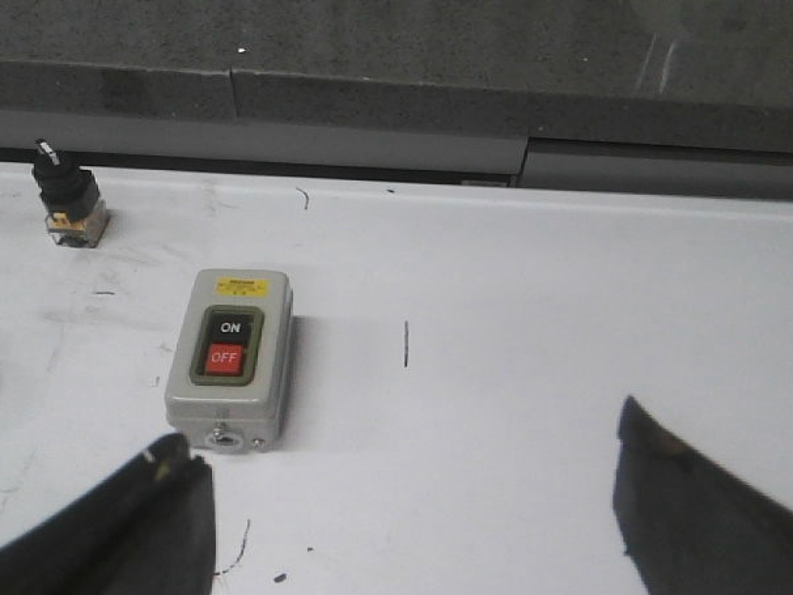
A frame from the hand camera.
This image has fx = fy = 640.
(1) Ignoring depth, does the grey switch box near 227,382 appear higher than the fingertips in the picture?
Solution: Yes.
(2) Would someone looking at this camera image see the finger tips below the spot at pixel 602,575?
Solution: No.
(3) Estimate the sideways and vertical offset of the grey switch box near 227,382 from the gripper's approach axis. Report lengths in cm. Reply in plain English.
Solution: The sideways and vertical offset from the gripper's axis to the grey switch box near 227,382 is 9.3 cm left and 8.8 cm down.
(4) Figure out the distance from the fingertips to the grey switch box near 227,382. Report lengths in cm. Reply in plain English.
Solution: Distance from the claw tips to the grey switch box near 227,382 is estimated at 23.9 cm.
